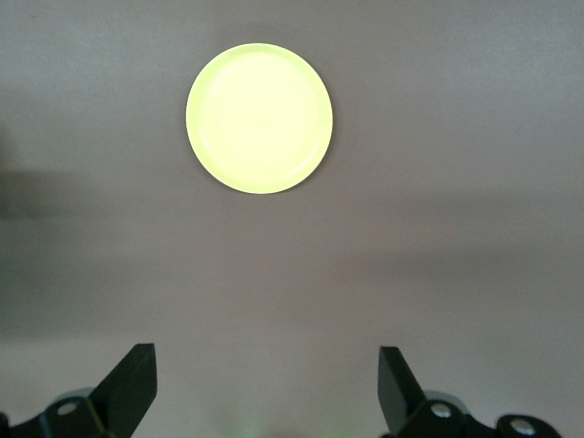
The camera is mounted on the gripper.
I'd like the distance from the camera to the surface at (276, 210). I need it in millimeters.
That's 523 millimeters.
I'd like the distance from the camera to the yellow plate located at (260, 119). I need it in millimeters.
That's 492 millimeters.
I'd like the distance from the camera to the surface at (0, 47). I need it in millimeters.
That's 481 millimeters.
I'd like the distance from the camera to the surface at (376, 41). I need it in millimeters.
That's 469 millimeters.
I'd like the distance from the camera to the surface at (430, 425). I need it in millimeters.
That's 98 millimeters.
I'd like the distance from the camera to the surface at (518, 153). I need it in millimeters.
That's 497 millimeters.
